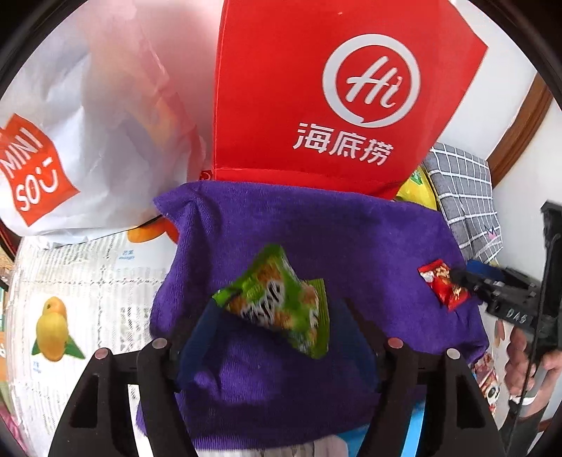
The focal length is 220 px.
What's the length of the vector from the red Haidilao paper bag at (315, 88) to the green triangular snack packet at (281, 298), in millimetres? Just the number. 145
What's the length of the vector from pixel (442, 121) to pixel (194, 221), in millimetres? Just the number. 253
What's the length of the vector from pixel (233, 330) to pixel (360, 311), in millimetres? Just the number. 115
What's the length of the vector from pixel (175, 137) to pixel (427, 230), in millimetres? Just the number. 314
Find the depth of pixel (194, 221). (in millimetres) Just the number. 163
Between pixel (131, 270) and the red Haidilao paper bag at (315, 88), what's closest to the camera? red Haidilao paper bag at (315, 88)
